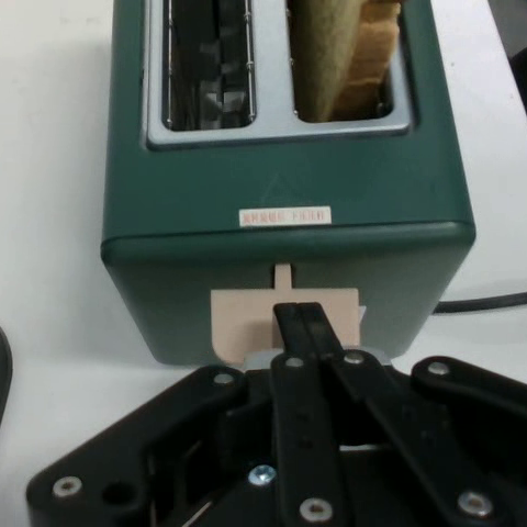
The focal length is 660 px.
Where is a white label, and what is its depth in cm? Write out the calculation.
Position in the image: (294, 216)
Edges: (239, 218), (330, 215)
Size in the image = sqrt((330 - 239)^2 + (218 - 215)^2) = 91 px
Actual size ≈ 3.0 cm
Distance = focal length * actual size / size in the image = 660 * 3.0 / 91 = 21.8 cm
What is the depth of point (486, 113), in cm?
41.3
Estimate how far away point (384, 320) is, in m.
0.282
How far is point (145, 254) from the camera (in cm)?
22.5
